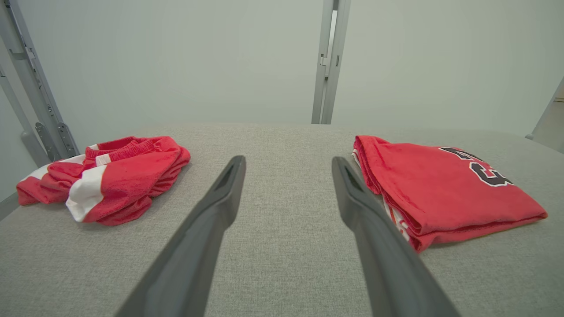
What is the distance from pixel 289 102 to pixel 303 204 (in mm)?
601

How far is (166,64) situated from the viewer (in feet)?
2.422

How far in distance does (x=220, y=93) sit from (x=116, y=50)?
1.212 ft

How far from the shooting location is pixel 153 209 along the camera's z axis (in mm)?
264

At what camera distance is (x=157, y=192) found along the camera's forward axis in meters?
0.272

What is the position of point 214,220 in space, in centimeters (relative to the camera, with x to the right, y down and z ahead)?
(-2.3, 2.3, 7.3)

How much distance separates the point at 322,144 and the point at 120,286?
35.0 centimetres

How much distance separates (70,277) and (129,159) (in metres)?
0.135

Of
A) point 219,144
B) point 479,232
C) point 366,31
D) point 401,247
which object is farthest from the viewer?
point 366,31

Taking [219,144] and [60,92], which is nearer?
[219,144]

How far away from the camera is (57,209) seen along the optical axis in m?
0.263

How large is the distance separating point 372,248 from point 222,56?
788mm

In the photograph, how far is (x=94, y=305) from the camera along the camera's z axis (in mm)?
178

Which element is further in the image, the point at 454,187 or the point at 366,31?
the point at 366,31

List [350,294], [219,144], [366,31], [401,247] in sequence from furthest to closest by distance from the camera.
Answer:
[366,31] → [219,144] → [350,294] → [401,247]

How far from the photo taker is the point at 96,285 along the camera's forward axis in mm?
191

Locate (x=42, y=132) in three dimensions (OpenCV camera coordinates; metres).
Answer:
(-0.954, -0.080, 0.814)

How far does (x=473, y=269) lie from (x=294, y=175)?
229mm

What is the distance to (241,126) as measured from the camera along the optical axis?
0.499 m

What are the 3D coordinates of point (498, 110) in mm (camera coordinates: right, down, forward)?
(893, -173, 851)

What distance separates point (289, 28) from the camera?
2.294 feet

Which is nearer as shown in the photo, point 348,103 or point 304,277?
point 304,277

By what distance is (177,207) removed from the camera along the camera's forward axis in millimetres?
268
